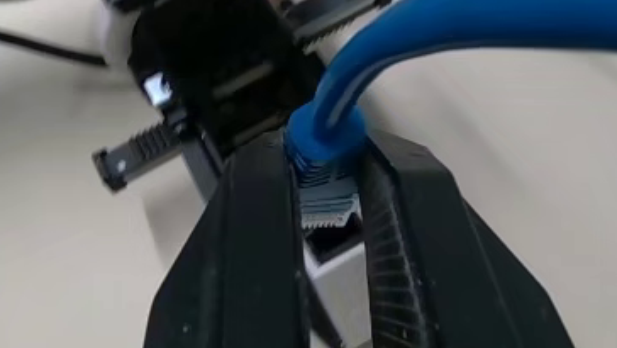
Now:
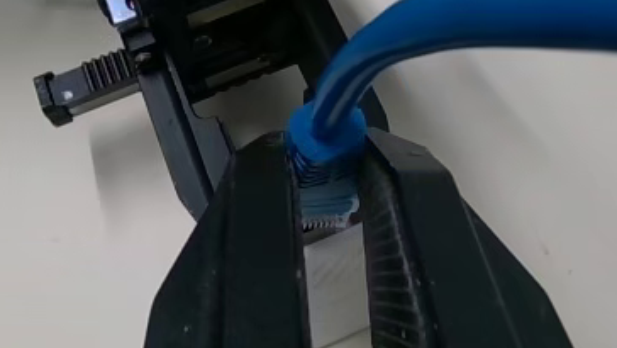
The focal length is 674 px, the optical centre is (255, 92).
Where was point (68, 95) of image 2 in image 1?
[121, 167]
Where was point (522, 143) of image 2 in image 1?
[504, 177]
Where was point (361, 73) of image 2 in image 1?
on the gripper
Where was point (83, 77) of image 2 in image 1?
[132, 150]
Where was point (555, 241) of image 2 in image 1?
[537, 257]
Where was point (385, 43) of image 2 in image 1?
on the gripper
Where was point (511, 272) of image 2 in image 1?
on the gripper
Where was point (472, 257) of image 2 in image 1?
on the gripper
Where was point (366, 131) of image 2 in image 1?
on the gripper
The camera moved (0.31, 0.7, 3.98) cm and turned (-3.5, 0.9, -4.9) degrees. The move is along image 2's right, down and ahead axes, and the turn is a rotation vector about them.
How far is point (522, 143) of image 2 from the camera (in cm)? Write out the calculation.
Same point in image 1: (504, 177)
Lens distortion: small
Corrected for the turn = (504, 177) rotated by (3.5, -0.9, 4.9) degrees = (484, 155)
Shift in x = 484 - 522 = -38 px
Pixels from centre = 484 - 255 = 229 px
Depth = (focal length * move right - pixels from centre * move ahead) / shift = (674 * 0.31 - 229 * 3.98) / (-38) = (208.94 - 911.42) / (-38) = -702.48 / (-38) = 18.5 cm
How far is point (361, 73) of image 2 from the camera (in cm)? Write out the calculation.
Same point in image 1: it moves with the camera, so can't triangulate
Depth ~ 7.0 cm
